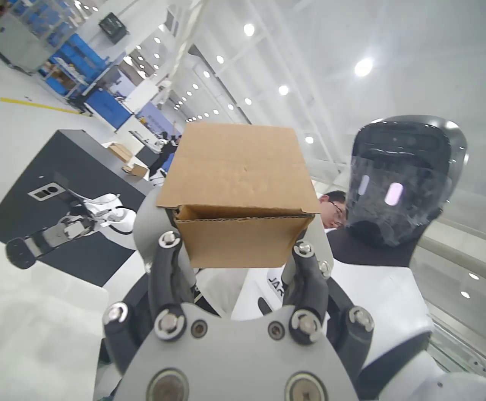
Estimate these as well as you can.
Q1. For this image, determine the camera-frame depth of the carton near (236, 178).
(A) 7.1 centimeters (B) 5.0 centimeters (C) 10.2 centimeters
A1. C

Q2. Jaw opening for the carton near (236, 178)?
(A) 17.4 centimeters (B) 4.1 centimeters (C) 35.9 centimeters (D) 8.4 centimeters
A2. D

